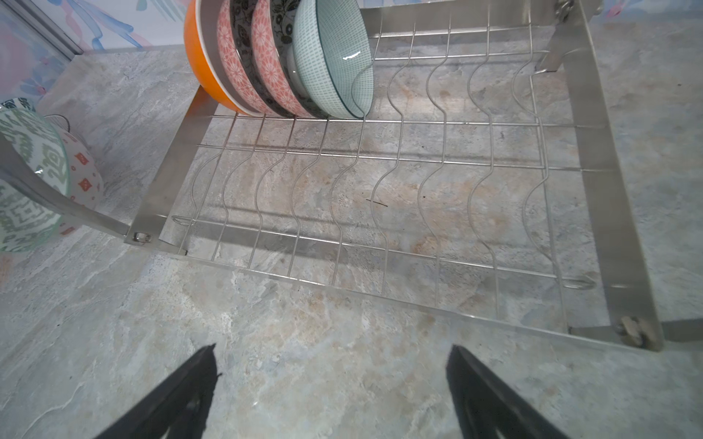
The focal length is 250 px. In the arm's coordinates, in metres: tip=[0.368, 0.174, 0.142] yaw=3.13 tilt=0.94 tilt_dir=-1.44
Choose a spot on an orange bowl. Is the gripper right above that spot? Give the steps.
Orange bowl: at (199, 35)
Where the gripper would land: (360, 352)
Error right in the image ≈ -0.109 m
Error up in the image ≈ 0.225 m
Image right, in the arm's axes = (cos(yaw), sin(yaw)) = (cos(3.13), sin(3.13)) = (-1.000, 0.012)
Image up, in the arm's axes = (-sin(yaw), cos(yaw)) = (-0.012, -1.000)
Move = error right × image right + error up × image up = -0.109 × (-1.000, 0.012) + 0.225 × (-0.012, -1.000) = (0.106, -0.226) m
Target = tip + move = (0.368, 0.174) + (0.106, -0.226) = (0.474, -0.052) m
Distance to move = √(0.106² + (-0.226)²) = 0.250 m
Lined up (within 0.02 m)? 0.250 ≥ 0.02, so no
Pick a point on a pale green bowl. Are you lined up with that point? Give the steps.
Pale green bowl: at (330, 40)
Where the gripper would land: (360, 352)
Error right in the image ≈ -0.005 m
Error up in the image ≈ 0.260 m
Image right, in the arm's axes = (cos(yaw), sin(yaw)) = (cos(3.13), sin(3.13)) = (-1.000, 0.012)
Image up, in the arm's axes = (-sin(yaw), cos(yaw)) = (-0.012, -1.000)
Move = error right × image right + error up × image up = -0.005 × (-1.000, 0.012) + 0.260 × (-0.012, -1.000) = (0.002, -0.260) m
Target = tip + move = (0.368, 0.174) + (0.002, -0.260) = (0.370, -0.086) m
Distance to move = √(0.002² + (-0.260)²) = 0.260 m
Lined up (within 0.02 m)? 0.260 ≥ 0.02, so no
